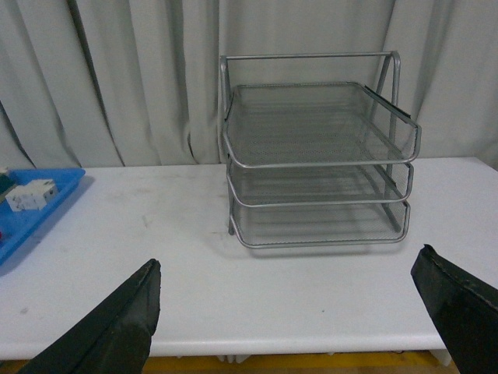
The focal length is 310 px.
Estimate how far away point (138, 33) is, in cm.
56.4
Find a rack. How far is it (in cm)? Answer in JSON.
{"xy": [355, 182], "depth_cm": 63.2}
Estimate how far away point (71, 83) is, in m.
0.615
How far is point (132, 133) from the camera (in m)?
0.687
